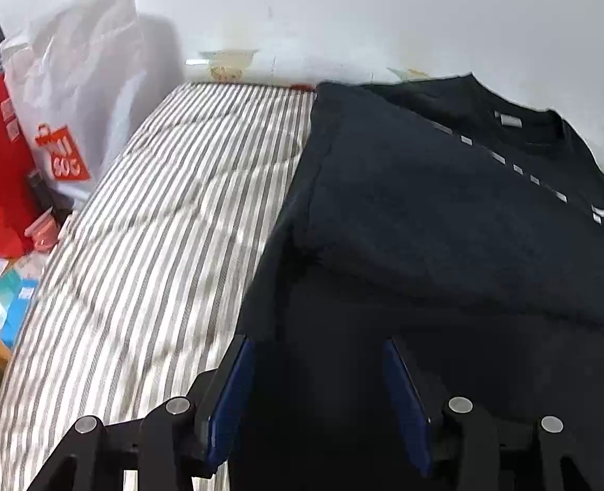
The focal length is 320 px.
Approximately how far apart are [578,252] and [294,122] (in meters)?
0.311

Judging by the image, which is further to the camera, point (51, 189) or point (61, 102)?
point (51, 189)

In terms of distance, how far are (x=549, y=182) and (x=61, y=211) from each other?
678mm

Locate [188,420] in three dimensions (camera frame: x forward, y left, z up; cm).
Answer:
(6.9, 2.9, -4.3)

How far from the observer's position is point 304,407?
0.413 feet

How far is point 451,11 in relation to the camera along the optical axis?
1.027 ft

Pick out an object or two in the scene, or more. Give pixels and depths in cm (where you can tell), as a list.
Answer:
- black sweatshirt (455,211)
- white bag (77,69): 27.0 cm
- striped bed (155,238): 19.8 cm

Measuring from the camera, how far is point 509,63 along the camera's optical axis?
0.348 metres

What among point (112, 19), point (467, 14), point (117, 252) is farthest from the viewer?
point (467, 14)

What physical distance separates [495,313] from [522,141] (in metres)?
0.304

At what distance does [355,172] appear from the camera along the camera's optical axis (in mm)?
216

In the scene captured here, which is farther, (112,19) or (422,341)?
(112,19)

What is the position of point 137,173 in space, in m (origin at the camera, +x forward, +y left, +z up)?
(0.242, 0.139, 0.061)

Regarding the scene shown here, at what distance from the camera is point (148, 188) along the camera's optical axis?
0.756ft

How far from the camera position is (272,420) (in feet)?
0.385

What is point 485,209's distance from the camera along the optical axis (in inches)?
9.12

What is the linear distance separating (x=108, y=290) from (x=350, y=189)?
0.535 ft

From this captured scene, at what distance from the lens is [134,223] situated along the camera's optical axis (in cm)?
20.5
